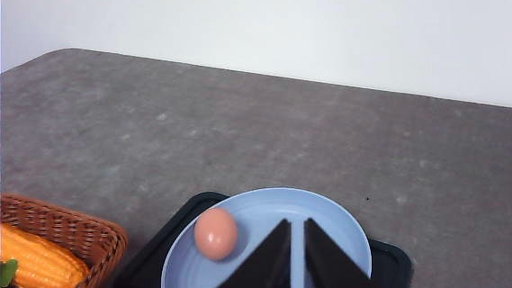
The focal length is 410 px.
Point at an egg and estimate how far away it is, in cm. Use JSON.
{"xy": [217, 233], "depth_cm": 40.9}
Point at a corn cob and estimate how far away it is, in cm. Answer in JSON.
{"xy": [40, 262], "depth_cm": 36.8}
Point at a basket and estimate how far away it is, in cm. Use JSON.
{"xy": [76, 233], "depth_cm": 40.6}
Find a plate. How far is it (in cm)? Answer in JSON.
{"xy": [337, 229], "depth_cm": 43.6}
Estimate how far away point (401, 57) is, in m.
0.71
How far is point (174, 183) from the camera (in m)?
0.54
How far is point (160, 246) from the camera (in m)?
0.45
